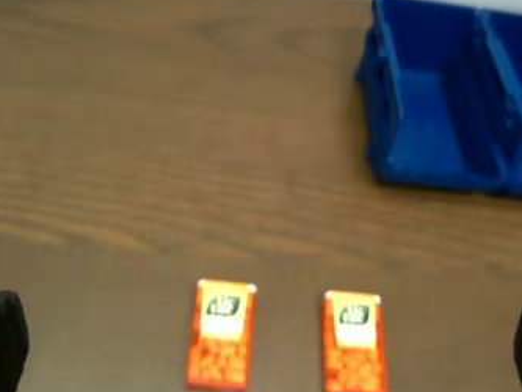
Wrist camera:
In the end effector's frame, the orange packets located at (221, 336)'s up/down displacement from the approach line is 6.7 inches down.
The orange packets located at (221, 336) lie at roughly 12.1 inches from the camera.
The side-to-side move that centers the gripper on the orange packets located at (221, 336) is 1.3 inches left.
